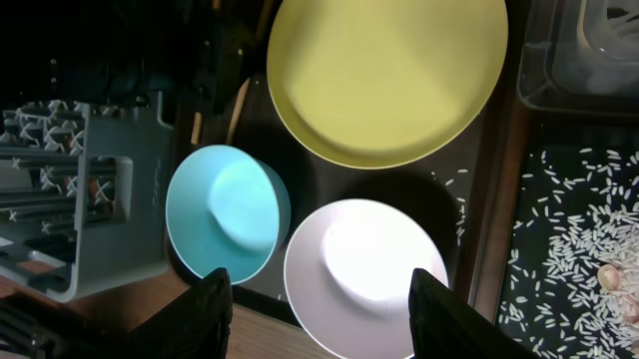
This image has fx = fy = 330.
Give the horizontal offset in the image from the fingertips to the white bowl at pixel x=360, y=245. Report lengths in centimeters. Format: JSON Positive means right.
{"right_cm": 3.6}
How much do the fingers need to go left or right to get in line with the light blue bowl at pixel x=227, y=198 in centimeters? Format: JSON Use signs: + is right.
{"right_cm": -9.2}
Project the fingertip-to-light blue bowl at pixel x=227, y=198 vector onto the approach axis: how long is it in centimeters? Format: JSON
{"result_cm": 21.7}
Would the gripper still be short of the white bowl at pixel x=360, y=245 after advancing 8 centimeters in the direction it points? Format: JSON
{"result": true}
